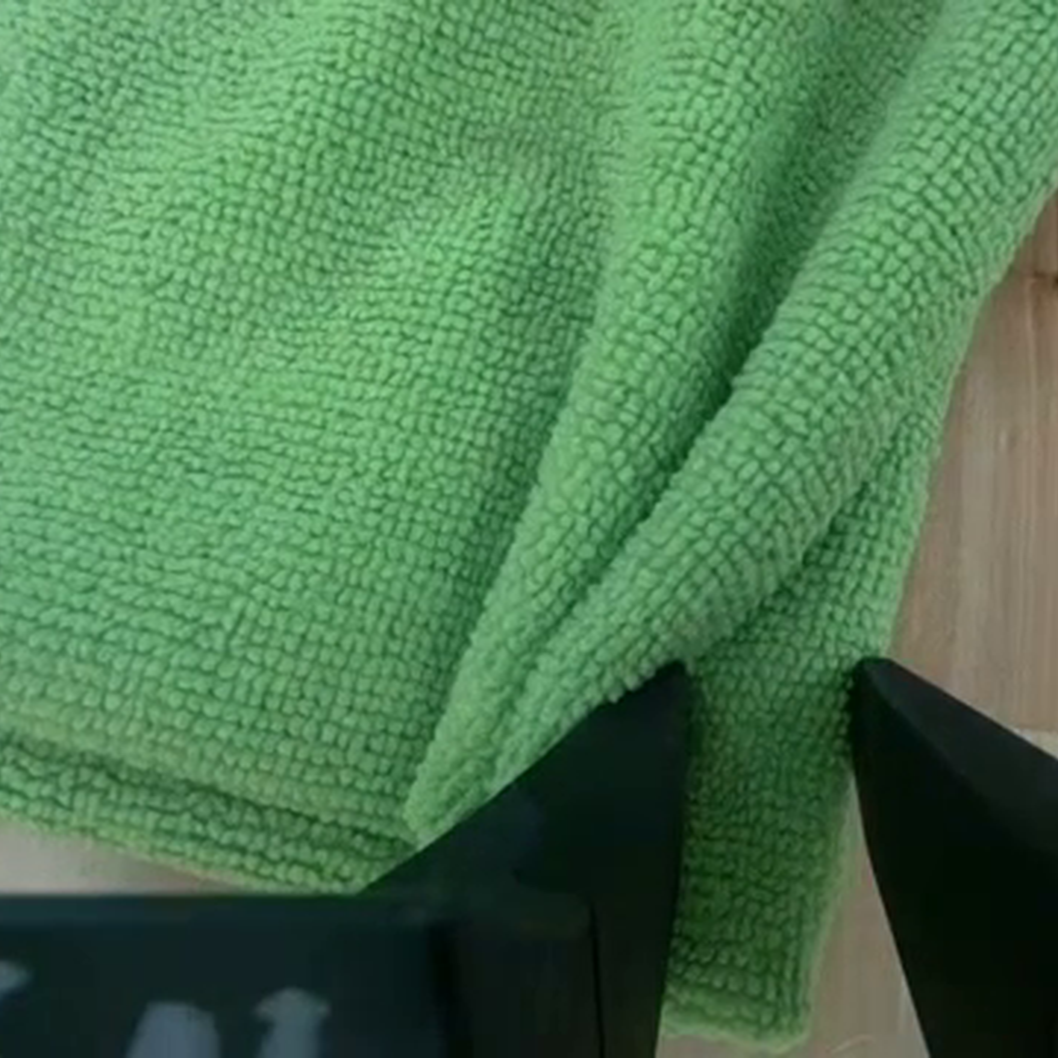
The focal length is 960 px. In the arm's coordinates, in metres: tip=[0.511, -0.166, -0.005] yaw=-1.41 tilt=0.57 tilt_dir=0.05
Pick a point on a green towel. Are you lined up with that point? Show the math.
Green towel: at (747, 662)
Spot straight below the gripper: (752, 706)
Error right in the picture ≈ -0.001 m
Error up in the picture ≈ 0.005 m
Picture right, in the arm's axes = (cos(yaw), sin(yaw)) = (cos(-1.41), sin(-1.41)) = (0.160, -0.987)
Picture up, in the arm's axes = (-sin(yaw), cos(yaw)) = (0.987, 0.160)
Move = error right × picture right + error up × picture up = -0.001 × (0.160, -0.987) + 0.005 × (0.987, 0.160) = (0.005, 0.002) m
New position = tip + move = (0.511, -0.166) + (0.005, 0.002) = (0.516, -0.164) m
Length of the move = √(0.005² + 0.002²) = 0.005 m
Lined up (within 0.02 m)? 0.005 < 0.02, so yes
